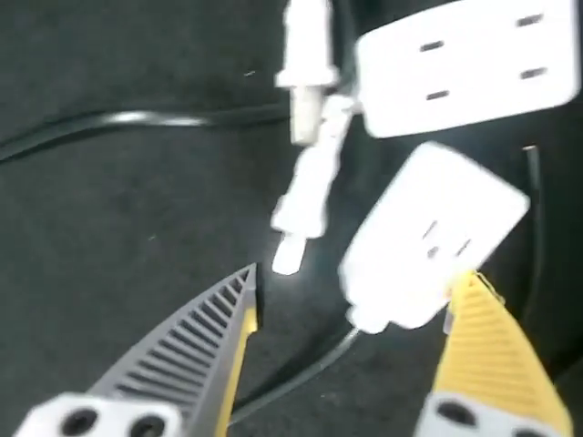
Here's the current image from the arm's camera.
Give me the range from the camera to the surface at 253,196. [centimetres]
13.2

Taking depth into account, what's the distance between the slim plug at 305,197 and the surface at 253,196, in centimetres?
2.7

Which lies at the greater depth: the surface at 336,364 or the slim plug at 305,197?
surface at 336,364

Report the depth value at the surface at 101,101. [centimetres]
13.2

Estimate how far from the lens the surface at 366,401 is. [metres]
0.144

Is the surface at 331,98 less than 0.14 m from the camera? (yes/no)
Yes.

